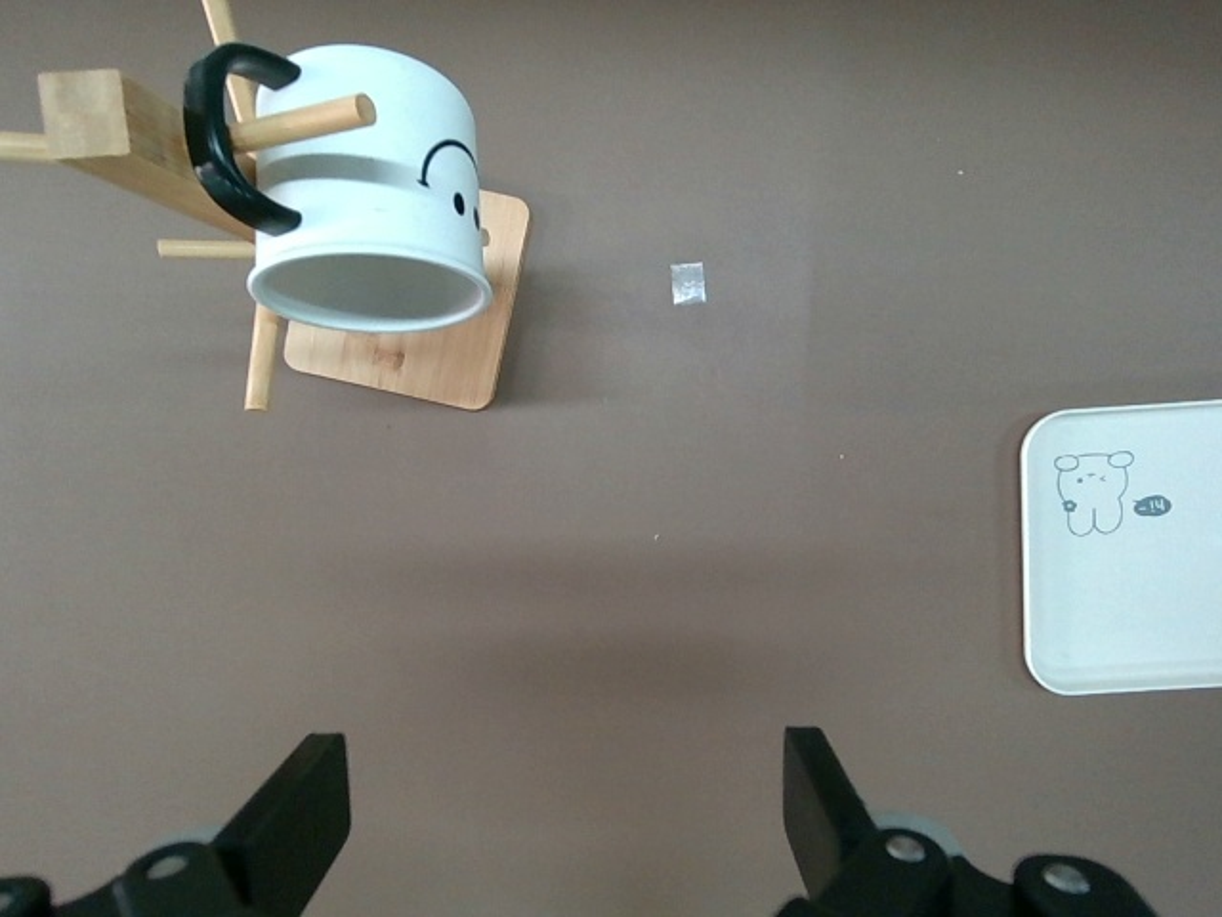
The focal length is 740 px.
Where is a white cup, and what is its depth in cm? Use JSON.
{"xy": [363, 214], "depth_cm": 26.6}
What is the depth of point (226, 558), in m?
0.58
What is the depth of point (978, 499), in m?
0.56
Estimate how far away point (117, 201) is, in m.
0.56
